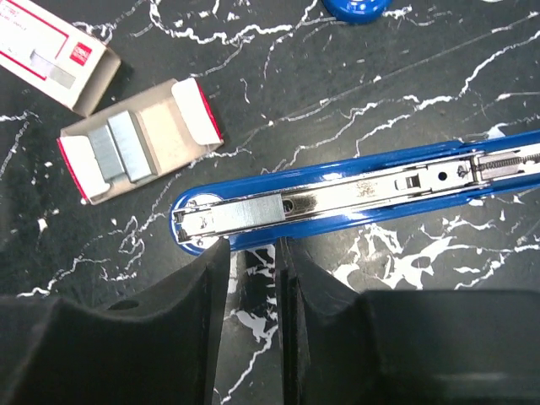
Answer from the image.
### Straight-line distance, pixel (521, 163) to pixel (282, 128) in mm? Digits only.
110

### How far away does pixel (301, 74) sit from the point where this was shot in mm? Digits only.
173

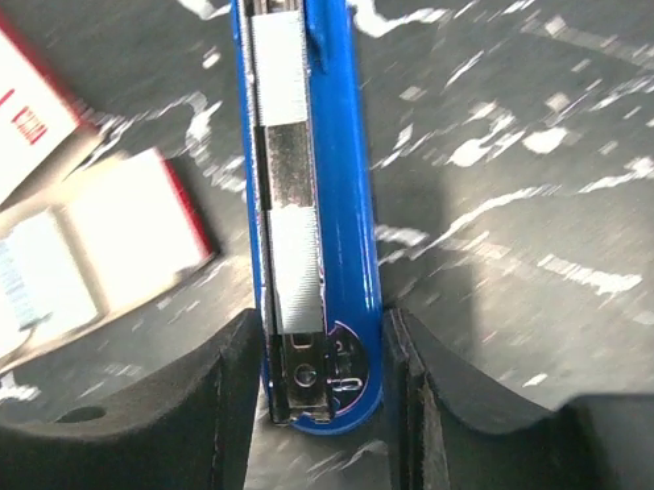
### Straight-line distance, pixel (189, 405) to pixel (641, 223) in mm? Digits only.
131

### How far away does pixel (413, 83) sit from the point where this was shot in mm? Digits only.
151

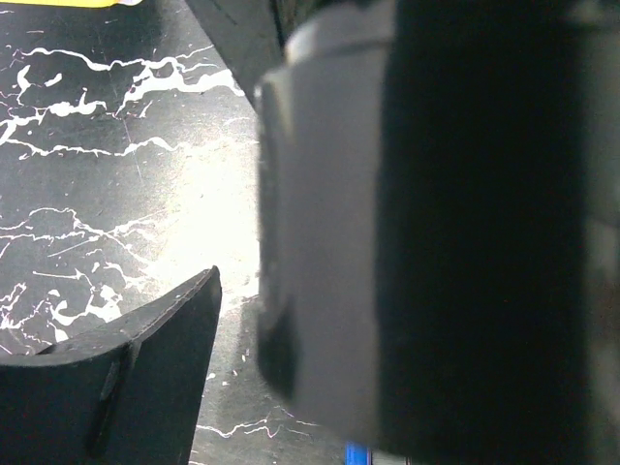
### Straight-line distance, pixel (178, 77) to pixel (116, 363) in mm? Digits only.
179

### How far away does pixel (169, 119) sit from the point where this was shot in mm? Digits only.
204

